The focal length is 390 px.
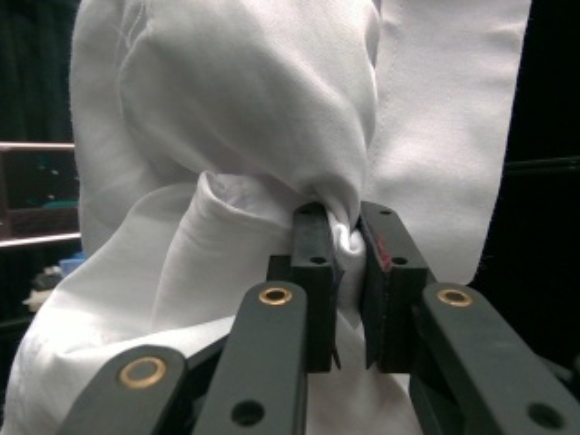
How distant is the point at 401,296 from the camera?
2.93 inches

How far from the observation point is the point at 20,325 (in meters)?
0.867

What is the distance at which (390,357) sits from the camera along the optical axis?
0.077m

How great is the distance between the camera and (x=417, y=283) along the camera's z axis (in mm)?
74

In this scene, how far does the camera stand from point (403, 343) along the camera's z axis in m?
0.077
